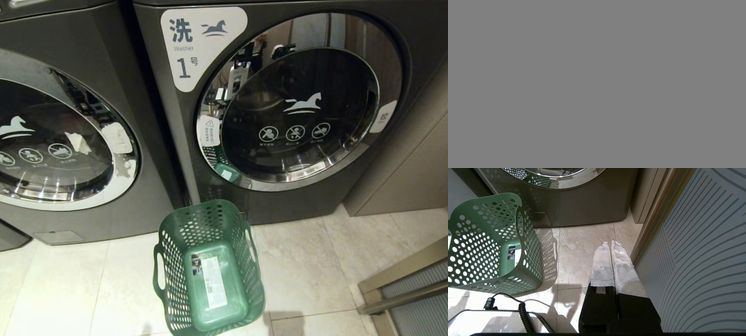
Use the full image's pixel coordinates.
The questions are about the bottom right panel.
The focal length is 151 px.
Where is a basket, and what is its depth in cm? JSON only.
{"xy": [483, 245], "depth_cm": 71.3}
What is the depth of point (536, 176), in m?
0.597
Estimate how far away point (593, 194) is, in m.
0.718
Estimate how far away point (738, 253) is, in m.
0.191
